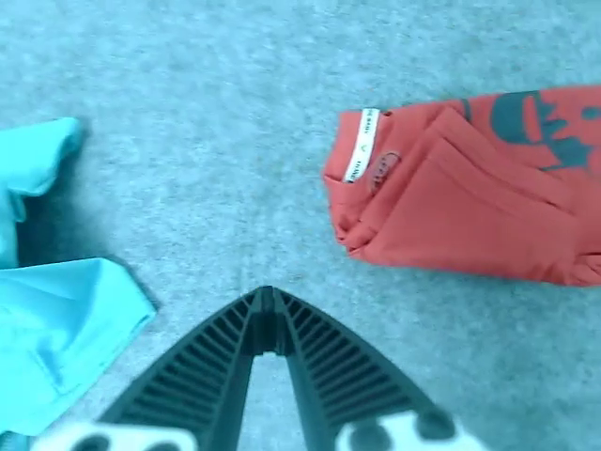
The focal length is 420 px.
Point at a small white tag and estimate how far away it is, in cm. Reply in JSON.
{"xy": [370, 115], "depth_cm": 28.4}
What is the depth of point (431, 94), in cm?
30.8
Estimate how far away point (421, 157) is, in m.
0.278
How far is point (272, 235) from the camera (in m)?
0.306
